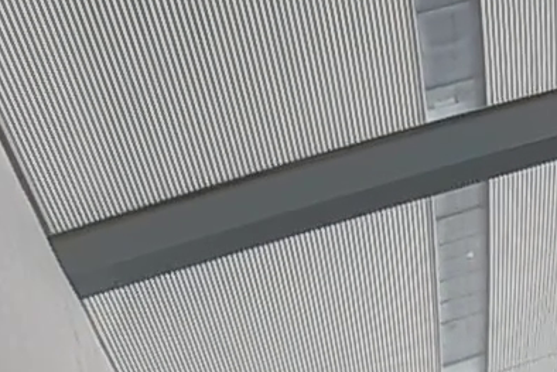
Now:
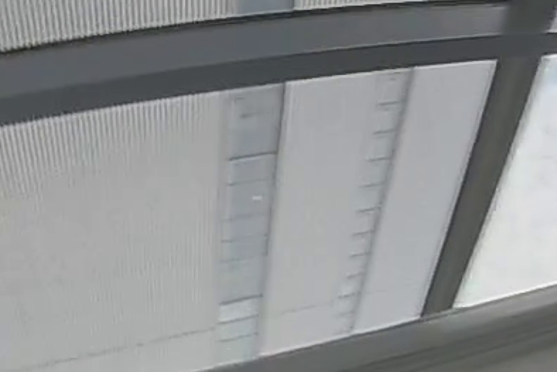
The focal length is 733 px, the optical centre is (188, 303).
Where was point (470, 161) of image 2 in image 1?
out of view
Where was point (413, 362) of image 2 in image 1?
out of view
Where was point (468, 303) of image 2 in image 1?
out of view
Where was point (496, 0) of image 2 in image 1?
out of view
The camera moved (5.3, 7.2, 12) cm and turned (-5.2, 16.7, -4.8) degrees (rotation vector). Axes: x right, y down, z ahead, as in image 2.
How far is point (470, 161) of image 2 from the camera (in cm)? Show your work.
Match in image 1: out of view, so can't triangulate
Depth by eye ~ 185.0 cm
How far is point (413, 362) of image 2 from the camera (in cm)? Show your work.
Match in image 1: out of view, so can't triangulate
Depth by eye ~ 219.2 cm
